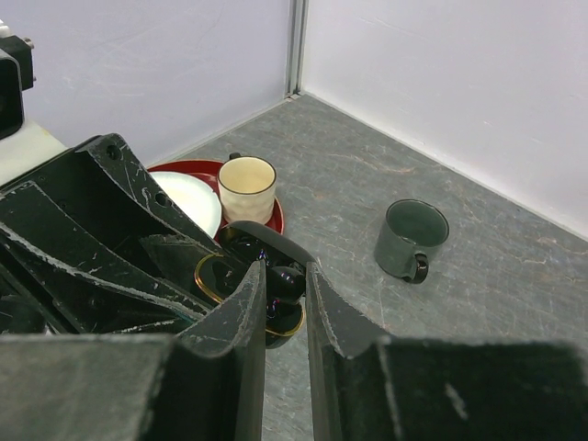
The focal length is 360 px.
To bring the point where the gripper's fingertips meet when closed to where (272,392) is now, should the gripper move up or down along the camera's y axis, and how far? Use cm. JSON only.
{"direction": "down", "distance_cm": 18.2}

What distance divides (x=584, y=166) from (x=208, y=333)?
2.437 feet

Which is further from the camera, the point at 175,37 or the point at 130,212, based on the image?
the point at 175,37

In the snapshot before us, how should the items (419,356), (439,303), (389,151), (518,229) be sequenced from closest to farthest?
(419,356), (439,303), (518,229), (389,151)

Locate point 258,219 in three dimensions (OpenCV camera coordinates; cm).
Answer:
(-5.3, -0.3, 56.4)

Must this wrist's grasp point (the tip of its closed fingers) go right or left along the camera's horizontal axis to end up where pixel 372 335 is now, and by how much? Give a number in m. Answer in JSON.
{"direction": "right", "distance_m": 0.019}

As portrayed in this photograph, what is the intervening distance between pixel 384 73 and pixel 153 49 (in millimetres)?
462

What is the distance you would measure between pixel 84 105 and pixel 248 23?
368mm

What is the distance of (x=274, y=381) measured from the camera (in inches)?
16.97

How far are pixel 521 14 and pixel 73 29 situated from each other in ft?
2.229

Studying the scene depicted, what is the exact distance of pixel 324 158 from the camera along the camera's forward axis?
0.728 m

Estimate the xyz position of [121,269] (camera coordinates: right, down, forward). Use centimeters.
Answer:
(-7.4, 2.1, 15.6)

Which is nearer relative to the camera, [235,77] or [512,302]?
[512,302]

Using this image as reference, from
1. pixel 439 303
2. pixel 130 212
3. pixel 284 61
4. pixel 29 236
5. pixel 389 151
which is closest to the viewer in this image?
pixel 29 236

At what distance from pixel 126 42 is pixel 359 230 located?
1.615ft

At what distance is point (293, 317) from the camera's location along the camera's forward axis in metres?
0.155

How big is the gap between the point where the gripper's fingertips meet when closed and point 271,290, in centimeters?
1.0

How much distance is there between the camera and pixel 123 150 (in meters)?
0.180

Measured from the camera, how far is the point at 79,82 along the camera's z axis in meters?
0.562

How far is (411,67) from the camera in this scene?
71.7cm

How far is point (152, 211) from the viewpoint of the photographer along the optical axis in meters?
0.179

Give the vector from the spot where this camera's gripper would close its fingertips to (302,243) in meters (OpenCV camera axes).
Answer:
(0.019, 0.016, 0.427)

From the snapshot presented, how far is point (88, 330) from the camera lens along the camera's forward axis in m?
0.166

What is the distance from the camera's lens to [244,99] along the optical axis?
859 mm

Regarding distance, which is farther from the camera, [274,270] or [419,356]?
[274,270]

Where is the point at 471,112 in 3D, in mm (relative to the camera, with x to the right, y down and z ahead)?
(344, -208, 683)

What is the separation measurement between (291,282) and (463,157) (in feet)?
2.327
